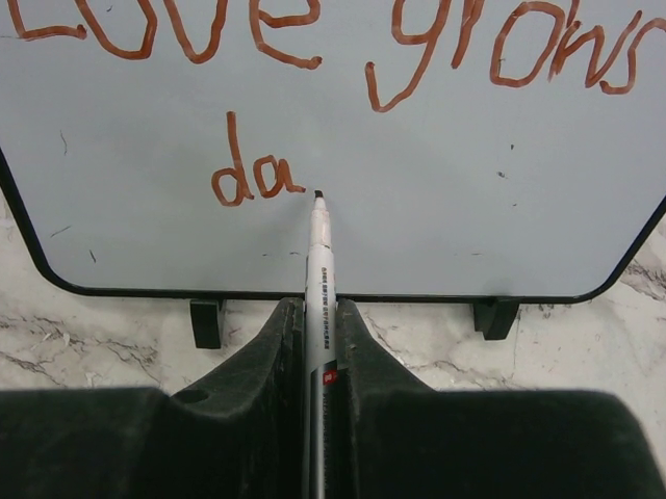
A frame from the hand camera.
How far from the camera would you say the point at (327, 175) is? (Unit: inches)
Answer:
7.4 in
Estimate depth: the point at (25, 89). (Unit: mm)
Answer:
161 mm
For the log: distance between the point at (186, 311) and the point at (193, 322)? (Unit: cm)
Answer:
2.6 cm
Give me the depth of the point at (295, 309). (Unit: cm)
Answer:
13.1 cm
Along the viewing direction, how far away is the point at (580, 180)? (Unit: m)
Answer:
0.196 m
